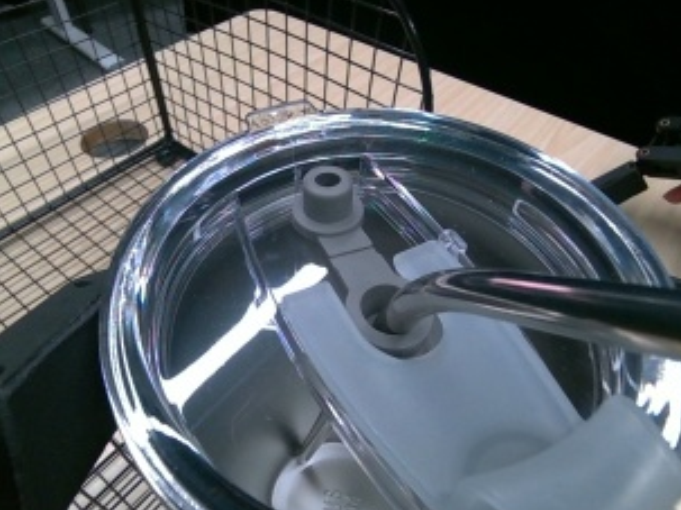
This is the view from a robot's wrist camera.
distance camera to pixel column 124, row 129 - 37.3 centimeters
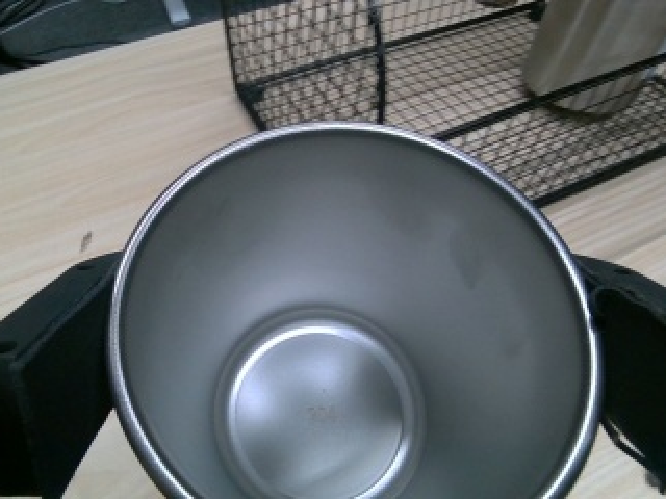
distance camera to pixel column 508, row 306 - 9.5 centimeters
